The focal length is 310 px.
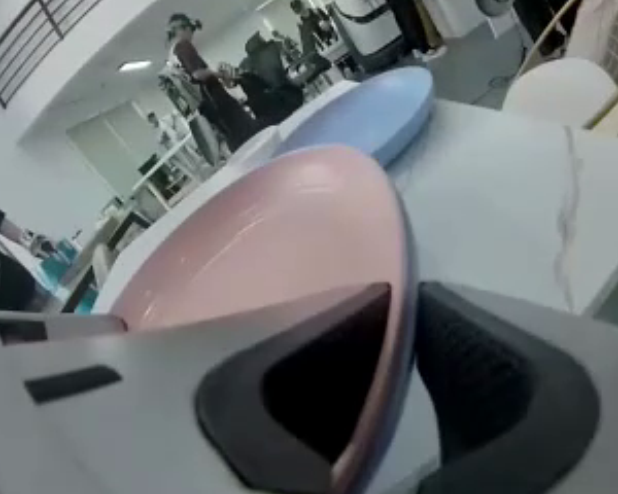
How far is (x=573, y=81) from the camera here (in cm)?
47.9

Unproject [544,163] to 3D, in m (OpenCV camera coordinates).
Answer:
(0.153, -0.046, 0.162)

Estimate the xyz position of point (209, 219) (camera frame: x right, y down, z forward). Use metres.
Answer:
(-0.059, -0.014, 0.191)

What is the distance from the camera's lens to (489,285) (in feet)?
0.510

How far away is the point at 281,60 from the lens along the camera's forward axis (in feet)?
8.508

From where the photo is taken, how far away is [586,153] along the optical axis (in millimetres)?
140

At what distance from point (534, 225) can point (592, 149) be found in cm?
6.8

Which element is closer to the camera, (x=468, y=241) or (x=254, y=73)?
(x=468, y=241)

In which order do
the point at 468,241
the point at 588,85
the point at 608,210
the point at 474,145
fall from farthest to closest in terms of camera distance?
the point at 588,85
the point at 474,145
the point at 468,241
the point at 608,210

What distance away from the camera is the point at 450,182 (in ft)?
0.706

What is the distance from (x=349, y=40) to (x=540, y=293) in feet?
12.281

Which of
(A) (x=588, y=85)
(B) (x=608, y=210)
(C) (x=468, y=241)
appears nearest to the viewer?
(B) (x=608, y=210)

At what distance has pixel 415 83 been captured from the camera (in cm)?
31.5

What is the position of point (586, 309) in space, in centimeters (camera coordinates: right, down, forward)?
(11.9, 3.9, 11.1)

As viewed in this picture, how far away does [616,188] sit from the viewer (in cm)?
11.7

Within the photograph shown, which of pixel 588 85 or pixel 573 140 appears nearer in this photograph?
pixel 573 140

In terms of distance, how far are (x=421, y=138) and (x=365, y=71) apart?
3.682 m

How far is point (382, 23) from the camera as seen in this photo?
269.7 cm

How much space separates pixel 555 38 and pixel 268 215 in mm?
1984

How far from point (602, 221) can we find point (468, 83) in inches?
81.65

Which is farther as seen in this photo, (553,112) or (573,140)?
(553,112)

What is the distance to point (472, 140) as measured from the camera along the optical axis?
223 mm

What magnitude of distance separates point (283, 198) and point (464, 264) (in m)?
0.111
